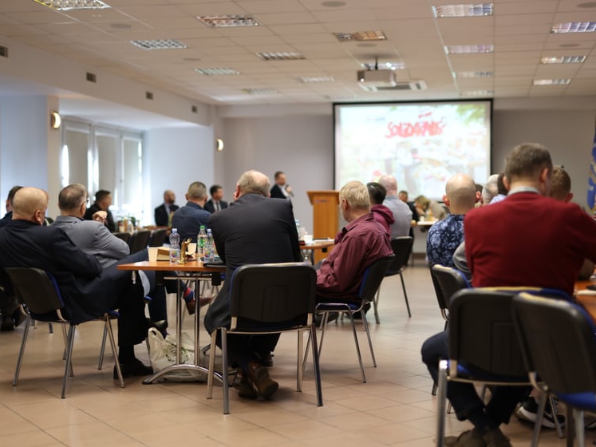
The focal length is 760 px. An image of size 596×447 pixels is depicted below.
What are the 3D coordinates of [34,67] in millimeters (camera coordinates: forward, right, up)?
(10259, -3560, 2109)

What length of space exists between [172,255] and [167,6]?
13.6 ft

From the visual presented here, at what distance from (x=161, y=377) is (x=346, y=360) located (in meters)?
1.45

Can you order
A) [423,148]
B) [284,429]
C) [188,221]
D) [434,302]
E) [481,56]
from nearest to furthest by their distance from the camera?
[284,429]
[188,221]
[434,302]
[481,56]
[423,148]

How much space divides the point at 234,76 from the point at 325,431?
9.90m

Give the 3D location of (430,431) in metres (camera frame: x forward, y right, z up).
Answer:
(3.92, 0.69, -1.08)

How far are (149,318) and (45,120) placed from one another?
658 centimetres

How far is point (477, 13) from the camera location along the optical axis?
337 inches

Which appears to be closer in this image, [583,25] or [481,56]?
[583,25]

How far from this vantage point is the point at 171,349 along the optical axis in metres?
5.21

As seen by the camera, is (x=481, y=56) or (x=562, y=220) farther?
(x=481, y=56)

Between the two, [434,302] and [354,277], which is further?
[434,302]

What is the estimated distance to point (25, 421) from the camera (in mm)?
4146

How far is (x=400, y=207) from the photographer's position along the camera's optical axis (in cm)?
799

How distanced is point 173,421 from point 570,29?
7.51m

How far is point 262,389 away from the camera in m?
4.48

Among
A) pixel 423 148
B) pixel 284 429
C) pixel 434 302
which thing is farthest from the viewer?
pixel 423 148

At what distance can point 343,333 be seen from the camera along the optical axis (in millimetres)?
6937

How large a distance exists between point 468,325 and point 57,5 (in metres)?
6.81

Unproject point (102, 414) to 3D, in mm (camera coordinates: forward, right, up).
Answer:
(4274, -1102, -1078)

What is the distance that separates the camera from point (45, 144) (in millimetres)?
11285

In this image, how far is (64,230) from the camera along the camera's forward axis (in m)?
4.86

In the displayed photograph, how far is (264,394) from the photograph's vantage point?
4.50m
